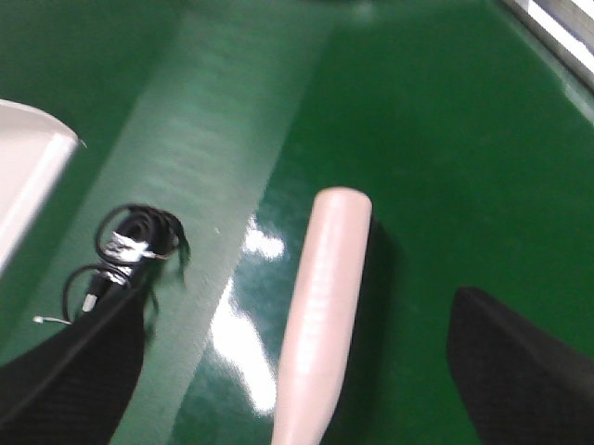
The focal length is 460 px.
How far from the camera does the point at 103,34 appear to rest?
0.477m

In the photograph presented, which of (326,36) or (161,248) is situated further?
(326,36)

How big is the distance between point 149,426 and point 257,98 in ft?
0.930

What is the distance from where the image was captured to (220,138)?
398mm

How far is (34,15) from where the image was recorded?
50.8cm

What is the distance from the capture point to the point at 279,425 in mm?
245

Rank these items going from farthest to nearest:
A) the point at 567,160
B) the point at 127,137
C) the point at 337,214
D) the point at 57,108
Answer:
the point at 57,108, the point at 127,137, the point at 567,160, the point at 337,214

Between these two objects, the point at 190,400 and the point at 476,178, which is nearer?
the point at 190,400

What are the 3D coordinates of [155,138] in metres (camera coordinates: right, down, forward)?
(-0.125, -0.062, 0.408)

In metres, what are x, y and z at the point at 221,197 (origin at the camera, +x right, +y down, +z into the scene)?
(-0.062, -0.009, 0.375)

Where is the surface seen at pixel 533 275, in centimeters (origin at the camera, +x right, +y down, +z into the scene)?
(15.7, 4.5, 31.0)

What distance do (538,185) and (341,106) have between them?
0.165 m

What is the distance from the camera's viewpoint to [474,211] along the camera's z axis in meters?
0.336

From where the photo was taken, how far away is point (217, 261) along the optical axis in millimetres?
353

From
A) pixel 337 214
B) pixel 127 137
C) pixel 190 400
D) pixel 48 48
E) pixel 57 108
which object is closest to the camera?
pixel 337 214

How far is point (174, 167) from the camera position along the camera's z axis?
0.393 meters

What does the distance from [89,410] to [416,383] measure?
260 millimetres

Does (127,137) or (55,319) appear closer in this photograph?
(55,319)

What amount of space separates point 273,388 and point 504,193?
0.706 ft

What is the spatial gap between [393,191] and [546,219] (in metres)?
0.107

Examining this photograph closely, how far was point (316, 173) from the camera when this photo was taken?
370mm

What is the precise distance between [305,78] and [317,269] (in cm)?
20.7

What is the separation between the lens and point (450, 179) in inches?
13.77
